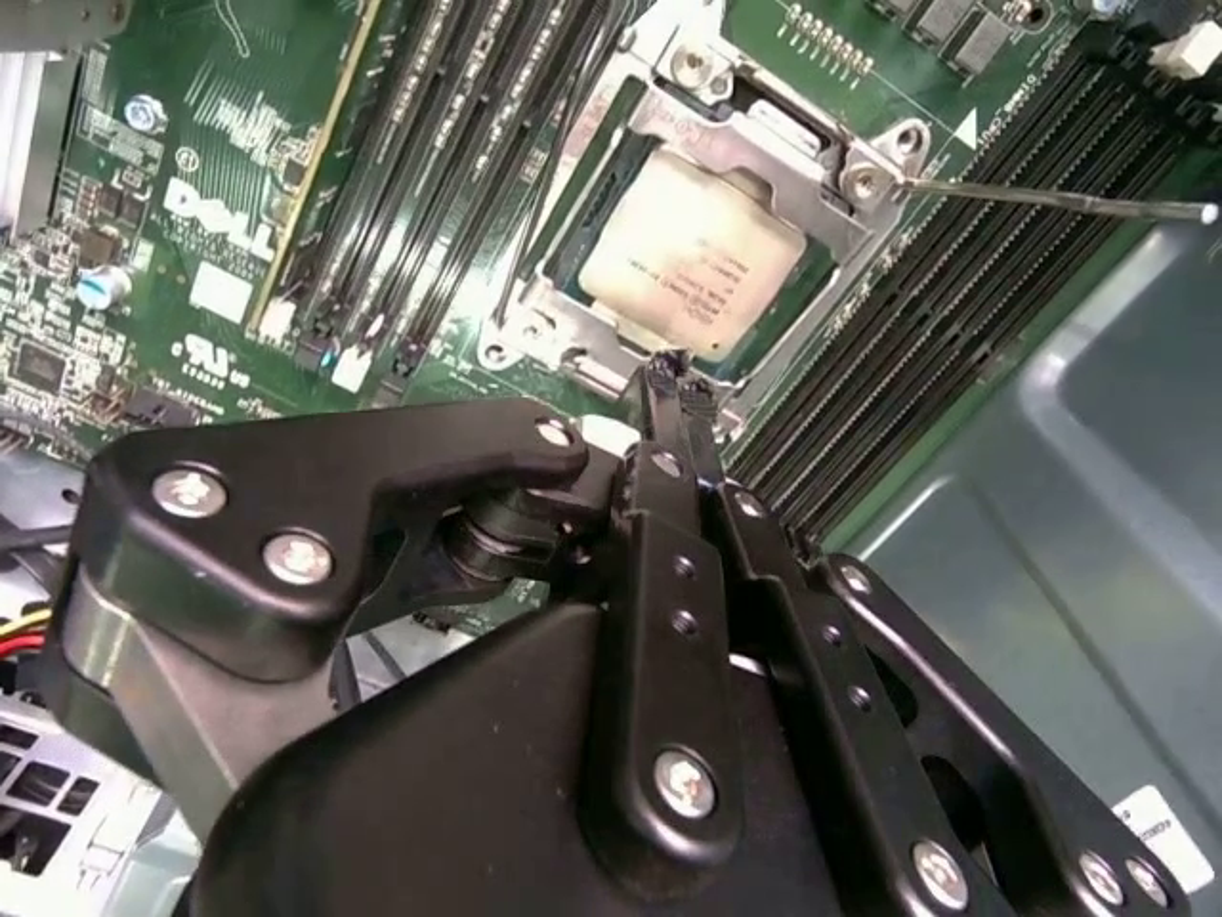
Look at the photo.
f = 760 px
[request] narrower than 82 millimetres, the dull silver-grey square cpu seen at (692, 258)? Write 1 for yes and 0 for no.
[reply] 1
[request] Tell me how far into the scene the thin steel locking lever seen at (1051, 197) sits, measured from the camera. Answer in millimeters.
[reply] 128
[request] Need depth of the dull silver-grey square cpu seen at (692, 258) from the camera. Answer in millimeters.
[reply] 174
